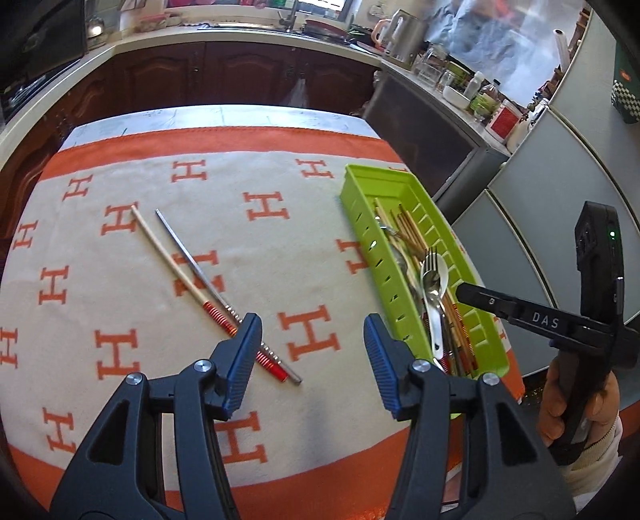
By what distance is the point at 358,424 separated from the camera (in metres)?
0.169

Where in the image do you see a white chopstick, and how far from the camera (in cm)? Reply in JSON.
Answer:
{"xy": [168, 260], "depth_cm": 20.2}

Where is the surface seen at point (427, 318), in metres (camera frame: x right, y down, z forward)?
(0.119, 0.070, 0.230)

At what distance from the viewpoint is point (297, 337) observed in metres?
0.202

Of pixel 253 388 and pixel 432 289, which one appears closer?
pixel 253 388

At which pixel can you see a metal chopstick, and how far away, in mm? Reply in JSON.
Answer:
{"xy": [192, 263], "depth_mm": 207}

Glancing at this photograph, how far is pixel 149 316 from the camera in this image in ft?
0.562

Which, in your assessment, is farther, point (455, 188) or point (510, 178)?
point (455, 188)

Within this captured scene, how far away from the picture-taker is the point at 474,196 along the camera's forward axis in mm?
675

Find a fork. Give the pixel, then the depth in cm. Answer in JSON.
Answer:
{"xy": [430, 260], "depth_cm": 25.7}

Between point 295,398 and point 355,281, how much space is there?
0.131 m

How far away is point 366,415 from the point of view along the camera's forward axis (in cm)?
17.5

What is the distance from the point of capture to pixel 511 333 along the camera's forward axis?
496mm

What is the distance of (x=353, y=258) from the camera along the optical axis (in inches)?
10.55

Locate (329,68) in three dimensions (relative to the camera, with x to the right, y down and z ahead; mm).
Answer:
(66, -751, 809)

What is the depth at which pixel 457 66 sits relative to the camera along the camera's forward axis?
68.5cm

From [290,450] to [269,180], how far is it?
0.965 ft

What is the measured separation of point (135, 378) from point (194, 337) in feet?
0.405

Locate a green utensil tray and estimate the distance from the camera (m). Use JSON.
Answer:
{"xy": [362, 223], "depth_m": 0.271}

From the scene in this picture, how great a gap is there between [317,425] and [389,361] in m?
0.130

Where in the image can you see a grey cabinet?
(560, 208)

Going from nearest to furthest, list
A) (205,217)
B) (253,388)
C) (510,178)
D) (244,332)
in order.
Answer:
(244,332)
(253,388)
(205,217)
(510,178)
